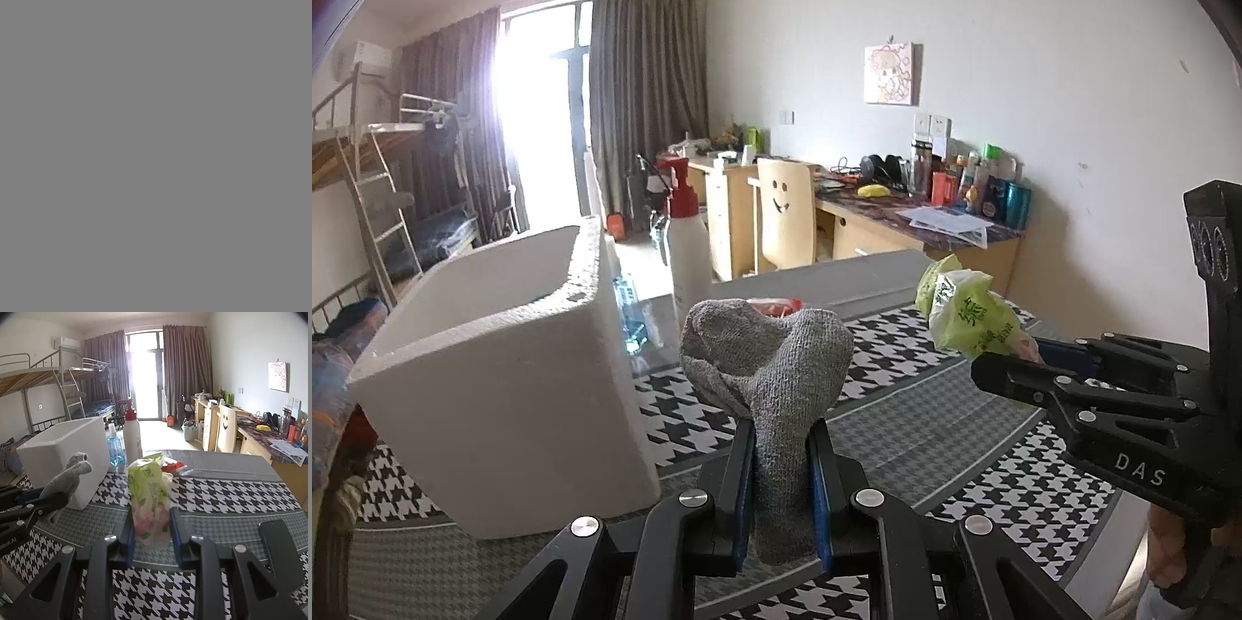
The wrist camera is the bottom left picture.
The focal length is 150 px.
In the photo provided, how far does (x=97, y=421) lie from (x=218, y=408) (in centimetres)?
162.6

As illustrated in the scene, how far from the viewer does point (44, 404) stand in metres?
2.089

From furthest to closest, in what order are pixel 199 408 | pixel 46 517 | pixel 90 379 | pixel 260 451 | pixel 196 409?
1. pixel 90 379
2. pixel 196 409
3. pixel 199 408
4. pixel 260 451
5. pixel 46 517

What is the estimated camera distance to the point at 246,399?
1.534m

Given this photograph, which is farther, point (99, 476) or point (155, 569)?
point (99, 476)

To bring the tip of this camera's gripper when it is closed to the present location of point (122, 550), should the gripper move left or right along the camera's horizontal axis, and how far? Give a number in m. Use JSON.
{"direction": "left", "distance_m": 0.018}

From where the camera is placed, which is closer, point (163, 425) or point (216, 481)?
point (216, 481)

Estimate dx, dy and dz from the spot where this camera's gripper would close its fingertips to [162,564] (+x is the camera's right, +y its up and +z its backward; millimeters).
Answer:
(12, -105, -56)

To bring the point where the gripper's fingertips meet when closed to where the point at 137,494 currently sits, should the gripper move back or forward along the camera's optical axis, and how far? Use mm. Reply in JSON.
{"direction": "back", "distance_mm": 23}

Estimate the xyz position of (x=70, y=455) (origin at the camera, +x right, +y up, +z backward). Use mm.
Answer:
(-151, 20, -235)

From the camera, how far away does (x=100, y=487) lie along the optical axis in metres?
0.351

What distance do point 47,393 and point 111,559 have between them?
11.050 feet

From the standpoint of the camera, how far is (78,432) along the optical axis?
250mm

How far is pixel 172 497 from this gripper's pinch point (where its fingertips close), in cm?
19.2

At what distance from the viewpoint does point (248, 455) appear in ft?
1.544

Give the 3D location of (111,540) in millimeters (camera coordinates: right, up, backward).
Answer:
(-25, -42, -73)

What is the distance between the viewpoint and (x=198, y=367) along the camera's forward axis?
112.59 inches

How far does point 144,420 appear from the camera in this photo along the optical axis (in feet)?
12.718

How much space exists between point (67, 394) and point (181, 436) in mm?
2170

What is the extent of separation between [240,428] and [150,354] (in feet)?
11.329

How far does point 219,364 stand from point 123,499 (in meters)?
3.282

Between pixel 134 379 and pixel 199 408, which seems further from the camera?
pixel 134 379

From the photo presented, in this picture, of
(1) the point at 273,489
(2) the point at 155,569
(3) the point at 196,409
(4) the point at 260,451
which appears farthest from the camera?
(3) the point at 196,409

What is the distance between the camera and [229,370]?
189.4 centimetres

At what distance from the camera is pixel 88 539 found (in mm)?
220

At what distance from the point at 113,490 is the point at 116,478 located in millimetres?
52

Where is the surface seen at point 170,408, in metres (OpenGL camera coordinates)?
(0.404, 1.440, -3.429)
